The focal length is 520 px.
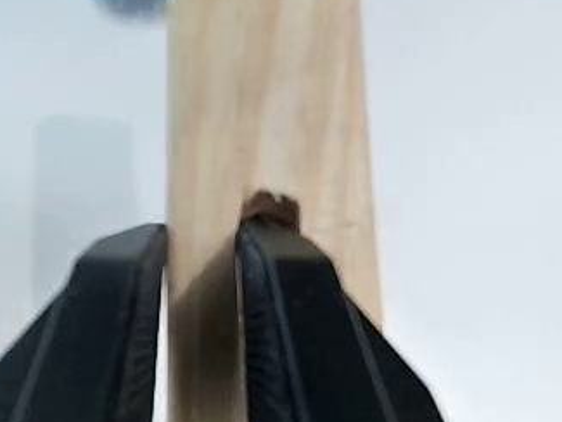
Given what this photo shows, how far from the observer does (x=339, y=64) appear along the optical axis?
0.114 metres

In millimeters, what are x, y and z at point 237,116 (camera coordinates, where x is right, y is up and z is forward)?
(-9, 19, 106)

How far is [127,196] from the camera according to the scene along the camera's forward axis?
0.716 ft

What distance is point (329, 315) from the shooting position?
69 mm

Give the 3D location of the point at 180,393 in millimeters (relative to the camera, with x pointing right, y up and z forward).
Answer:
(-18, -33, 93)

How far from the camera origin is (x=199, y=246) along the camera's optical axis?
3.86 inches

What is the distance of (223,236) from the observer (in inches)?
3.93

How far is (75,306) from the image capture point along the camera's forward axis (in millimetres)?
65

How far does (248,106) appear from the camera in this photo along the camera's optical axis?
107mm

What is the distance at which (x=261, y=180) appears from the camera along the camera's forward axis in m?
0.104

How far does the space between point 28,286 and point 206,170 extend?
0.124m

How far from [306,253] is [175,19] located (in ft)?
0.192

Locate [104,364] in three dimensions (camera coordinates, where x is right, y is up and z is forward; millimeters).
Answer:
(-21, -18, 59)

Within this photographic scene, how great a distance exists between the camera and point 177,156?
0.101 m
